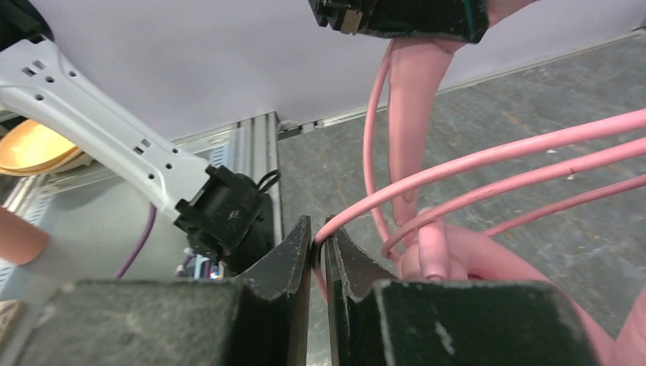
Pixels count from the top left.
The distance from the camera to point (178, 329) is 1.2 inches.
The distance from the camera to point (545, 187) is 16.1 inches.
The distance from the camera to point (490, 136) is 19.1 inches.
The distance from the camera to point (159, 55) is 21.5 inches.
